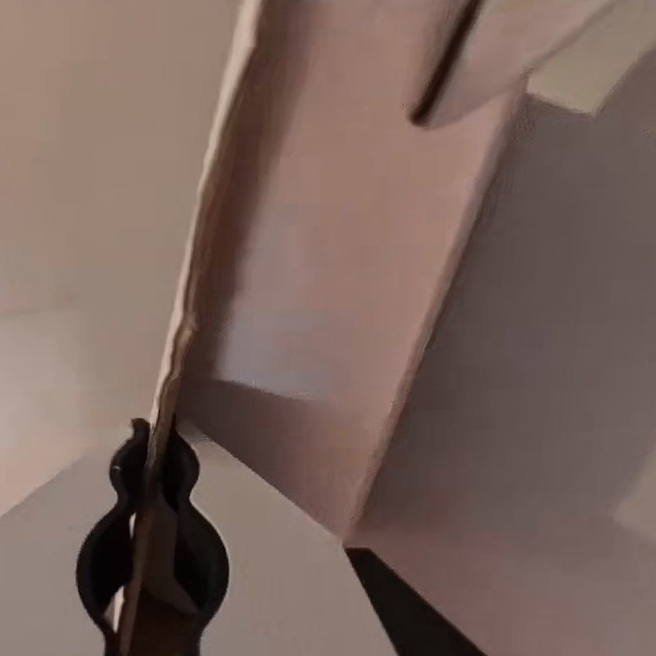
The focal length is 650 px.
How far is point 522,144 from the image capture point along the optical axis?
238 mm

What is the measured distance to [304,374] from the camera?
0.483 feet

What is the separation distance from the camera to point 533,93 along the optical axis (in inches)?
9.36

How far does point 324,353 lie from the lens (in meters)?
0.147

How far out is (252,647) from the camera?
0.241ft

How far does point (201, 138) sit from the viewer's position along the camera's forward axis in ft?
0.962

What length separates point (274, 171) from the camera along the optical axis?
0.446ft
